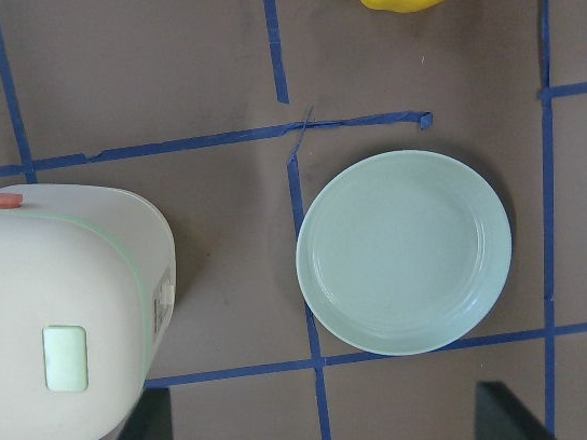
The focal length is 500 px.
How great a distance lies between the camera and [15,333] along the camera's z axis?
30.2cm

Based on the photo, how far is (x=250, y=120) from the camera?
456 millimetres

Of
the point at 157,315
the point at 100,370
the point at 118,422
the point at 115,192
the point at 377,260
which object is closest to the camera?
the point at 100,370

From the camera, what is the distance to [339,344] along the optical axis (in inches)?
20.21

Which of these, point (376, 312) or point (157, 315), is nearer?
point (157, 315)

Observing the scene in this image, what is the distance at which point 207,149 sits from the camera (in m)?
0.46

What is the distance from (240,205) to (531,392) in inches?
14.36

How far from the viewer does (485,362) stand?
1.714 ft

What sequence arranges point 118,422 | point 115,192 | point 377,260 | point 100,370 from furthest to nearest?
point 377,260 → point 115,192 → point 118,422 → point 100,370

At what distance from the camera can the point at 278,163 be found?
0.47 metres

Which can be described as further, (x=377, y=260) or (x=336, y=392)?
(x=336, y=392)

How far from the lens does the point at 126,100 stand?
1.476ft

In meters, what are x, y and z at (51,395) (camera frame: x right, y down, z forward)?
(-0.152, 0.110, 0.313)

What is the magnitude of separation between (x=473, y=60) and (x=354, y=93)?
0.11 metres

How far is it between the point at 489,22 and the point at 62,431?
1.524 feet

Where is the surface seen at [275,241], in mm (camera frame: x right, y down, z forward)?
(-17, 20, 486)

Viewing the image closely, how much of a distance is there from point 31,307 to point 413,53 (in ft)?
1.19

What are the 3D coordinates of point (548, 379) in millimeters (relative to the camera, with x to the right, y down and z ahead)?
(268, 167, 529)

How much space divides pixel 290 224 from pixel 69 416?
0.25m

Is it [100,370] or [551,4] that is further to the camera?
[551,4]

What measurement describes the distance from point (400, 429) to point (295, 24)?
0.43 m

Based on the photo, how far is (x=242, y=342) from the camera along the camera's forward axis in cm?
51.1

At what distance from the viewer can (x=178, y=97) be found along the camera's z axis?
17.72 inches
